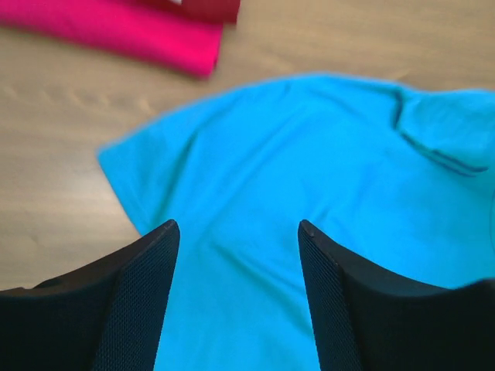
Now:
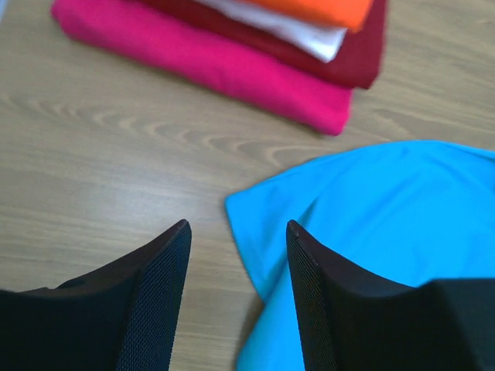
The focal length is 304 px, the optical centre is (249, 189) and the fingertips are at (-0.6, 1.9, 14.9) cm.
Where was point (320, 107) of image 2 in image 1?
[186, 49]
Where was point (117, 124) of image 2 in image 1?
out of view
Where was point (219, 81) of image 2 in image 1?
[71, 31]
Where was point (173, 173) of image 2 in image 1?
[39, 131]
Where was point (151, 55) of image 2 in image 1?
out of view
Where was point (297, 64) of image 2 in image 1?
[152, 5]
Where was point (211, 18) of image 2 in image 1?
out of view
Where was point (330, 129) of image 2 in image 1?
[200, 71]
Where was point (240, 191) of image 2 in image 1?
[111, 141]
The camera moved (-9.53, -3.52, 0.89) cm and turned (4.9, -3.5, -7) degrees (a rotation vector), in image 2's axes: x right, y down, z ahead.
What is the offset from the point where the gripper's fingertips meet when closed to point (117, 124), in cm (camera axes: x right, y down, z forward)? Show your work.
In image 1: out of view, so can't triangulate
Estimated depth ≈ 26.4 cm
Right of the camera = (x − centre x) × depth / focal length = (117 − 249) × 26.4 / 304 = -11.5 cm
Down from the camera = (y − centre y) × depth / focal length = (124 − 189) × 26.4 / 304 = -5.6 cm
From the fingertips = (right, down, depth) − fingertips = (-11.5, -5.6, 26.4) − (-0.6, 1.9, 14.9) = (-10.9, -7.5, 11.5) cm
Between the fingers? no
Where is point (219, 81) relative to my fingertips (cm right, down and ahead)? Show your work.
In image 1: (71, 31)
Lens distortion: small
Without the rotation = (71, 31) rotated by (-4.9, 3.5, 7) degrees = (119, 49)
Parallax in x = 119 − 219 = -100 px
Pixels from centre = 119 − 249 = -130 px
Depth = (focal length × move right − pixels from centre × move ahead) / parallax = (304 × (-9.53) − (-130) × 0.89) / (-100) = (-2897.12 − (-115.7)) / (-100) = -2781.42 / (-100) = 27.8 cm
Right of the camera = (x − centre x) × depth / focal length = (219 − 249) × 27.8 / 304 = -2.7 cm
Down from the camera = (y − centre y) × depth / focal length = (81 − 189) × 27.8 / 304 = -9.9 cm
From the fingertips = (right, down, depth) − fingertips = (-2.7, -9.9, 27.8) − (-0.6, 1.9, 14.9) = (-2.1, -11.8, 12.9) cm
Between the fingers? no
